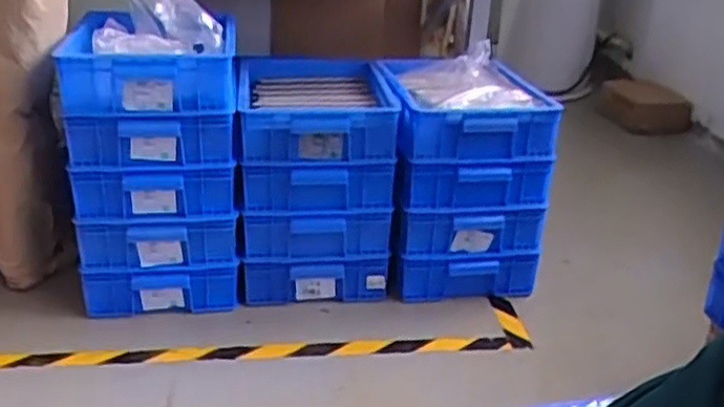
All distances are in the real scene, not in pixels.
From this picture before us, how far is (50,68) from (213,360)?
57.0 cm

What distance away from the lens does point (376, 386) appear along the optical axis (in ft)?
4.367

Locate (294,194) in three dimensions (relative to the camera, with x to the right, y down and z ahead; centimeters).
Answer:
(-12.8, -1.7, 146.1)

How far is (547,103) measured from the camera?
151.0cm

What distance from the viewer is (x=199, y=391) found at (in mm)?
1284

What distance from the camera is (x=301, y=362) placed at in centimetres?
137.6

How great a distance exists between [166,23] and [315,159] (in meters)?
0.364

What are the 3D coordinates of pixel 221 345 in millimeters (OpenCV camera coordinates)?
(-259, 263, 1427)

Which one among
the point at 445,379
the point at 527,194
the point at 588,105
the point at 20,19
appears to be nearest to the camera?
the point at 20,19

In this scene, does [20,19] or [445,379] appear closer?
[20,19]

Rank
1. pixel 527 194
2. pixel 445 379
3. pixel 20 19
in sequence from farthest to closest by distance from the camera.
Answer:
pixel 527 194, pixel 445 379, pixel 20 19

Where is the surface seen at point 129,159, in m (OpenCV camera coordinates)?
(-0.395, -0.074, 1.313)

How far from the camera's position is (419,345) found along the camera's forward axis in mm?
1435

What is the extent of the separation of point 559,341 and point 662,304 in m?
0.263

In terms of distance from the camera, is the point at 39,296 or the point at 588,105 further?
the point at 588,105

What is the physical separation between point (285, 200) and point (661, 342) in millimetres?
793

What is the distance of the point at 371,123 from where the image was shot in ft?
4.677

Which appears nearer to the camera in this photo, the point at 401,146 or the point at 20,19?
the point at 20,19

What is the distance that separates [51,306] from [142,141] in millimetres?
399

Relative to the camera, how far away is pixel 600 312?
149.0 cm

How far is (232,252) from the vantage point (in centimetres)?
146.9

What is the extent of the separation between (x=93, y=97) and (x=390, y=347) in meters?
0.678

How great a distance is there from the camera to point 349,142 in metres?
1.454
